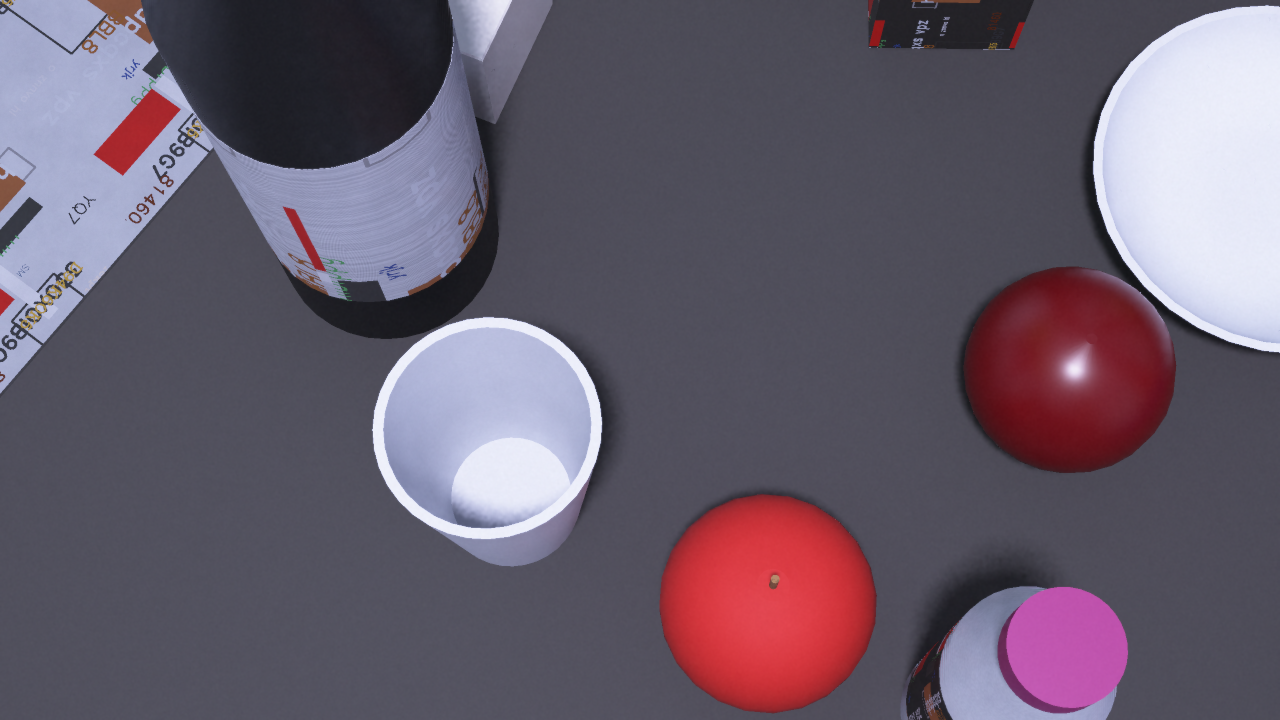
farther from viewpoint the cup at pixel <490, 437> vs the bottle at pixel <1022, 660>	the cup
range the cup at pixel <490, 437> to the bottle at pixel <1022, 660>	22 centimeters
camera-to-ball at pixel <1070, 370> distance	57 centimeters
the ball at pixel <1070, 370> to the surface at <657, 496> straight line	14 centimeters
